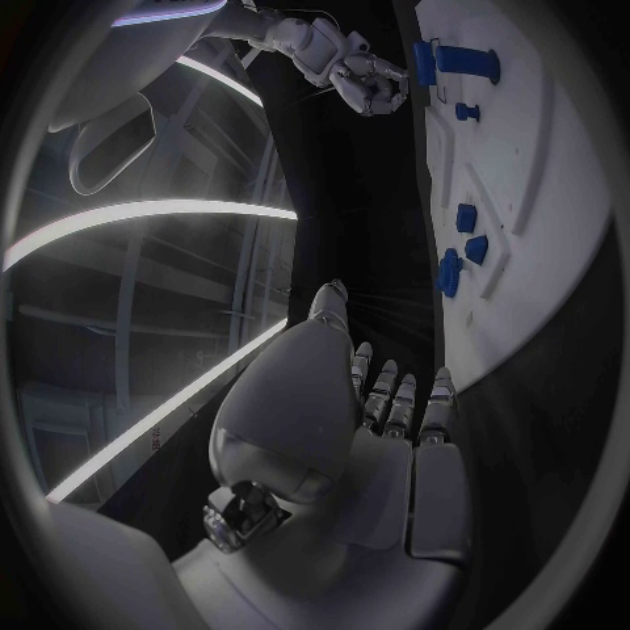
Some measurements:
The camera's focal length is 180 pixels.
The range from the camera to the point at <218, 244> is 196.6 cm.
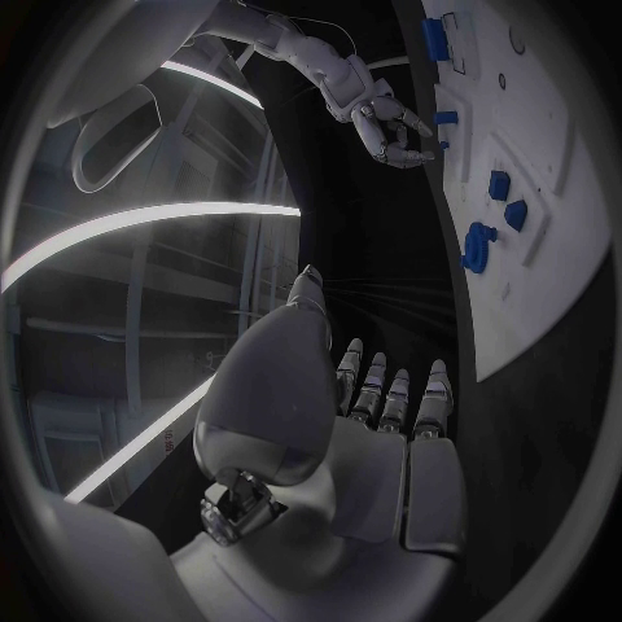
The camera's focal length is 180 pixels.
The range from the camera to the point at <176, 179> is 141.8 cm.
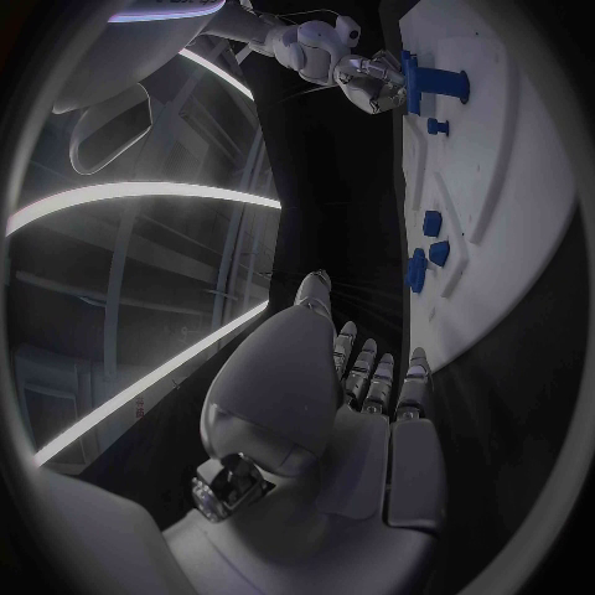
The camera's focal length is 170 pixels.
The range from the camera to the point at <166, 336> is 168.8 cm.
